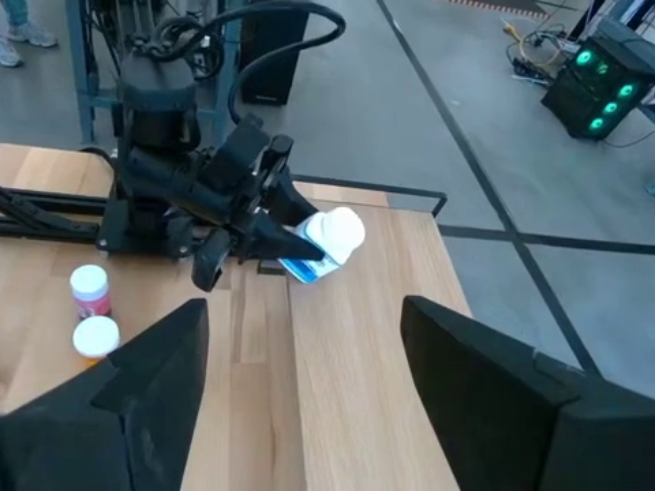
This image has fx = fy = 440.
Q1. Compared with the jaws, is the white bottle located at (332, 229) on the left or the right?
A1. right

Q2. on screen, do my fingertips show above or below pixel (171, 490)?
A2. above

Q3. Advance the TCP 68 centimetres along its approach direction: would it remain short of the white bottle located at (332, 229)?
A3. no

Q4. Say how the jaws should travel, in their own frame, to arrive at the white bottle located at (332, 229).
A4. 5.0 centimetres right, then 8.2 centimetres down, then 30.4 centimetres forward

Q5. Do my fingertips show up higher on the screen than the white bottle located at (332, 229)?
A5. no

